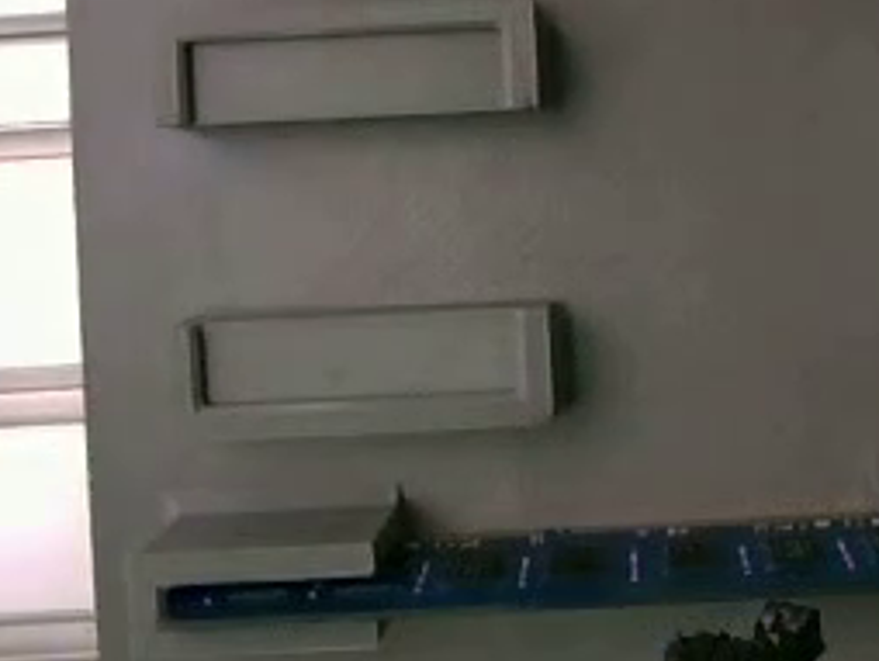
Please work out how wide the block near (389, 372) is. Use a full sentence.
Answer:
The real-world width of the block near (389, 372) is close to 19mm.
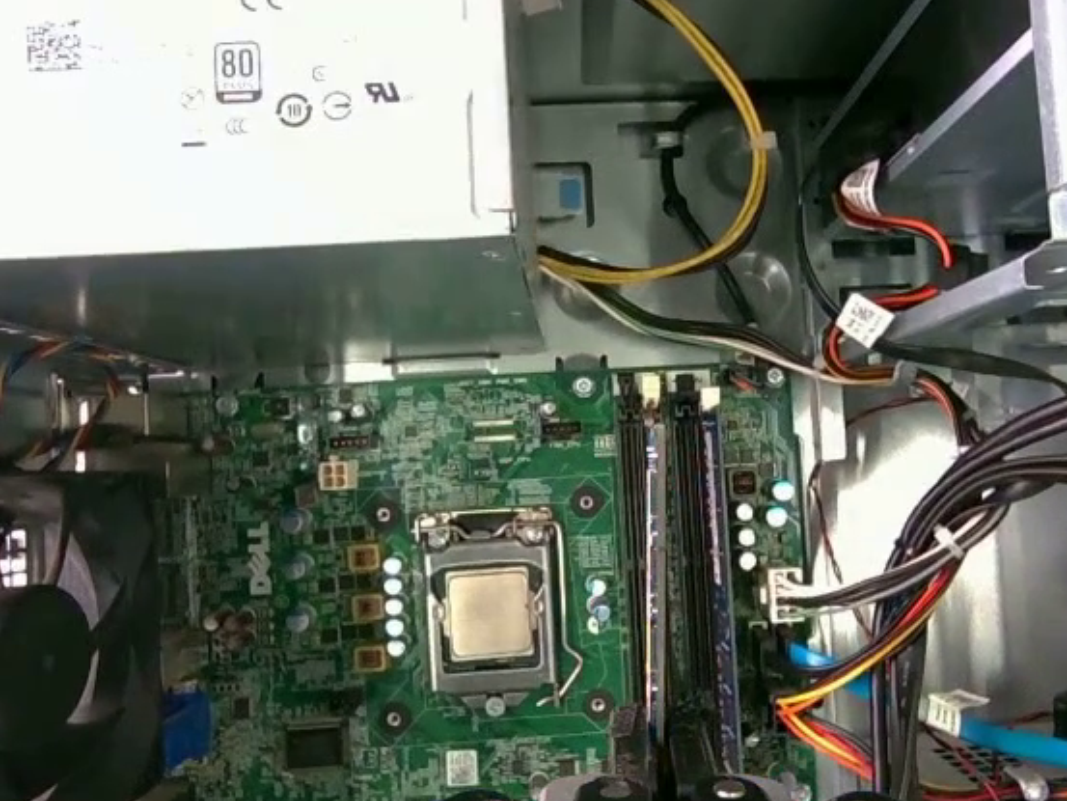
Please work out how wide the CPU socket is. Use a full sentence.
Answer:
The real-world width of the CPU socket is close to 45mm.
